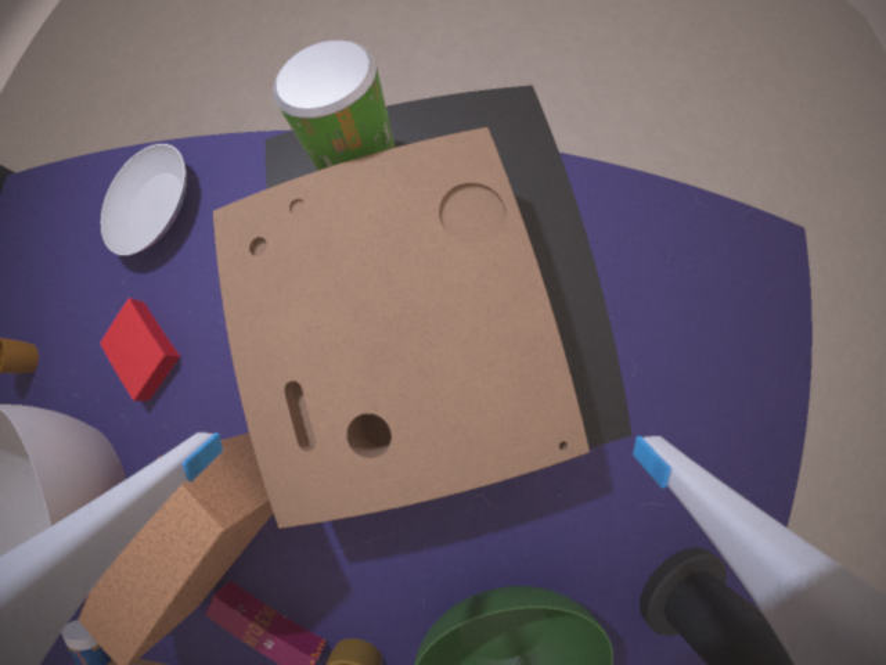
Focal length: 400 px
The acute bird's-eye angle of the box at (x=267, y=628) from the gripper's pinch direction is 30 deg.
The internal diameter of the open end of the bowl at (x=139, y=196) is 11.3cm.
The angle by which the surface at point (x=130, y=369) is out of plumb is 90 deg.
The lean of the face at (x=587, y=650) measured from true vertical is 21 deg.
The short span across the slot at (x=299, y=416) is 1.2cm.
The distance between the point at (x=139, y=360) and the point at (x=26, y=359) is 22.5cm.
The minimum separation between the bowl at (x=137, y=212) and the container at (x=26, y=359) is 19.5cm.
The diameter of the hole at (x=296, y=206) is 1.1cm.
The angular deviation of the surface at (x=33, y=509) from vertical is 13 deg.
